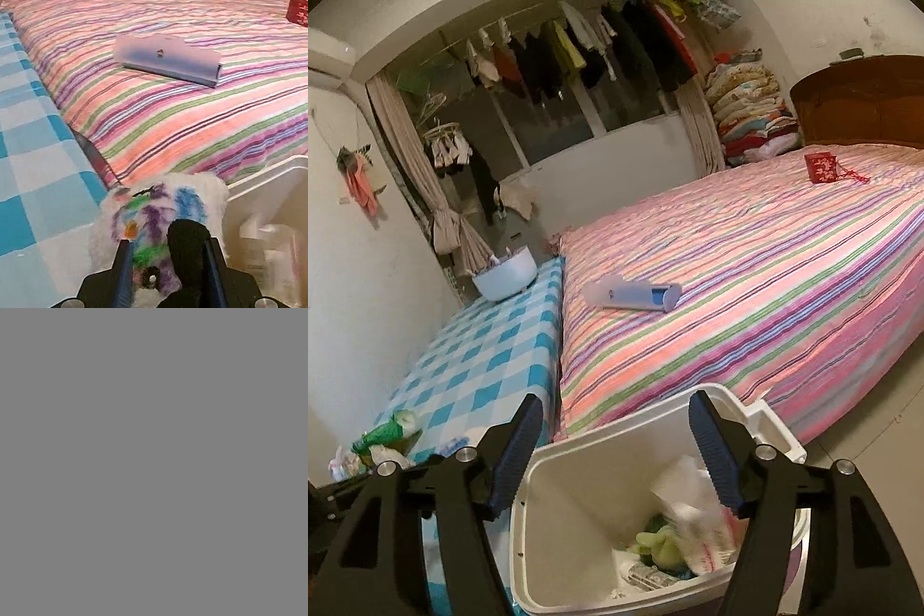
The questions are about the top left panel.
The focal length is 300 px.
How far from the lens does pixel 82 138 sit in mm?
370

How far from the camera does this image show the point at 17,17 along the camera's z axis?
816 millimetres

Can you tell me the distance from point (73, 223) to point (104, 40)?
0.42 m

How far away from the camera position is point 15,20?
0.80 metres

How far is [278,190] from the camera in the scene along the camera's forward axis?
299 millimetres

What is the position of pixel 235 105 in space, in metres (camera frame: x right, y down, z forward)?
(0.104, -0.064, 0.380)

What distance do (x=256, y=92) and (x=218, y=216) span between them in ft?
1.06

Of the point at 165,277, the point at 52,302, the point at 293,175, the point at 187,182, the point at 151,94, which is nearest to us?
the point at 165,277

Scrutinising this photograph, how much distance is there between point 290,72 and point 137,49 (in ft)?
0.94

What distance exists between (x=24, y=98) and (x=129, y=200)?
11.81 inches

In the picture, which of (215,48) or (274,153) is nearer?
(274,153)

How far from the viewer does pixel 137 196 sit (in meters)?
0.14

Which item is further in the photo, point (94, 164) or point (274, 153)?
point (274, 153)

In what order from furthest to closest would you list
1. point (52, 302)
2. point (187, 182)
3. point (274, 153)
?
1. point (274, 153)
2. point (52, 302)
3. point (187, 182)

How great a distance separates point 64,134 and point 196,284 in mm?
249

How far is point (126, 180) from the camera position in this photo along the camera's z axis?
30.5 centimetres

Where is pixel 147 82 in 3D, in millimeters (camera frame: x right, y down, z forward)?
(-8, -98, 404)

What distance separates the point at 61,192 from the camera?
9.70 inches

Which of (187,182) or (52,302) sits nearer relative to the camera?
(187,182)

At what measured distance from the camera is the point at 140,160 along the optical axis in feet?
1.03

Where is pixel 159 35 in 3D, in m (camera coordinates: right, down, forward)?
(0.006, -0.166, 0.398)

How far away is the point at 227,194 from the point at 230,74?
33.5cm

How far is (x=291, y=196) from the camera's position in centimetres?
31.6
